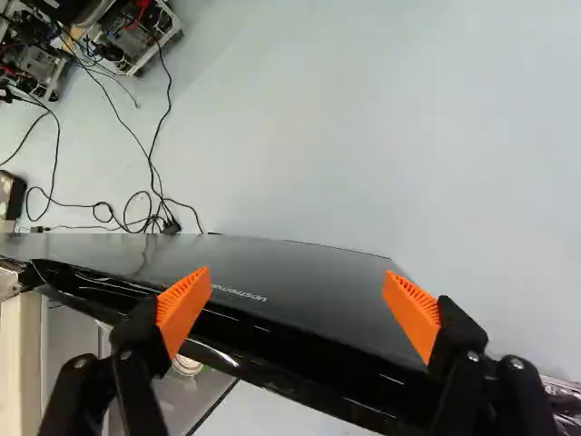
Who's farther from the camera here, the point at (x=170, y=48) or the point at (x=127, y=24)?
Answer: the point at (x=170, y=48)
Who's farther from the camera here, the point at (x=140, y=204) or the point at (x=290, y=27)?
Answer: the point at (x=140, y=204)
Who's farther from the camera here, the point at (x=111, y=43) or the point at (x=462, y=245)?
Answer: the point at (x=111, y=43)
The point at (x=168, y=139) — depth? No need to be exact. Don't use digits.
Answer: forty-eight inches
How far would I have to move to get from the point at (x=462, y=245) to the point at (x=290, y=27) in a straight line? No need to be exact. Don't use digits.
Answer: forty-nine inches
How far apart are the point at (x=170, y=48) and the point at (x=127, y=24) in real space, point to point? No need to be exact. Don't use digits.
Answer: nine inches
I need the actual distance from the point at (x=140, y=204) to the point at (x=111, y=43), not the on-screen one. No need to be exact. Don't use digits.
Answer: thirty-four inches
